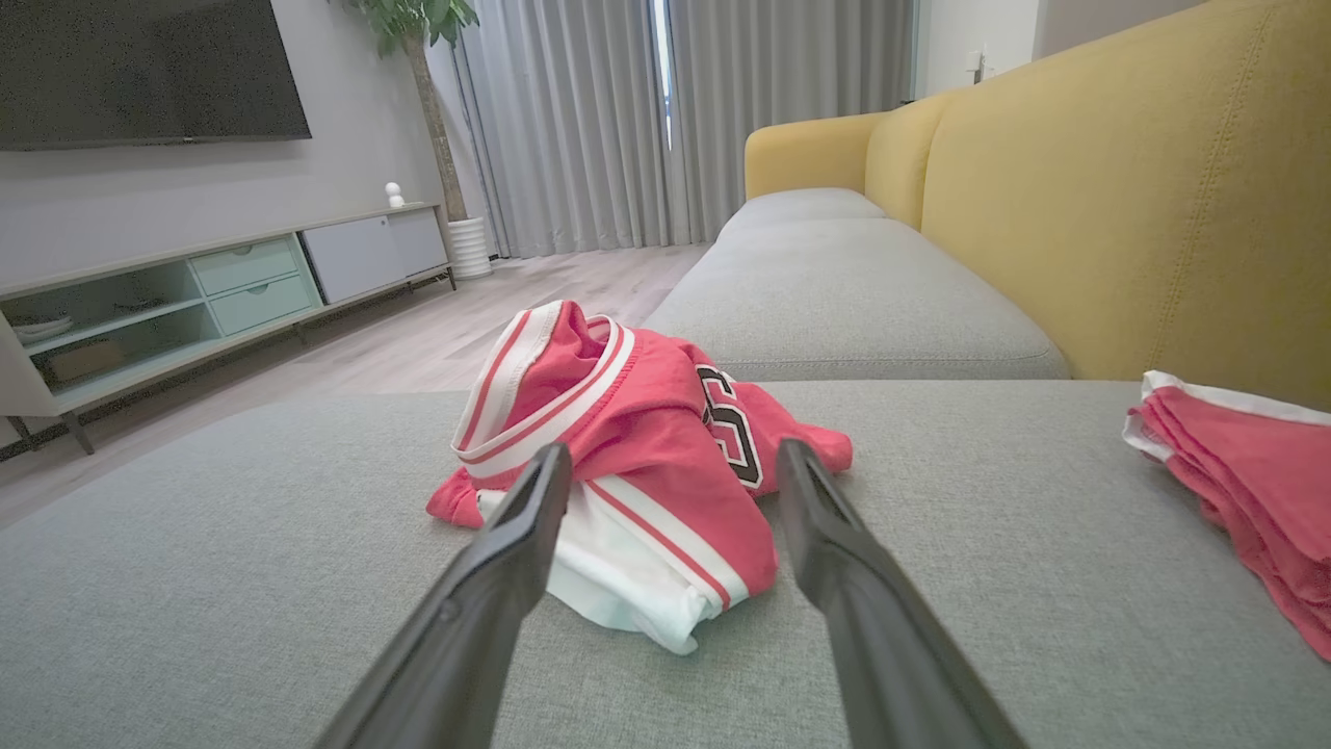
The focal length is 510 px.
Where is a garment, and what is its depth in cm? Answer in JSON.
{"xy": [634, 457], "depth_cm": 22.5}
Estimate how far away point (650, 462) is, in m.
0.221
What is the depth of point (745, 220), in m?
1.823
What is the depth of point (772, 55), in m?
3.082
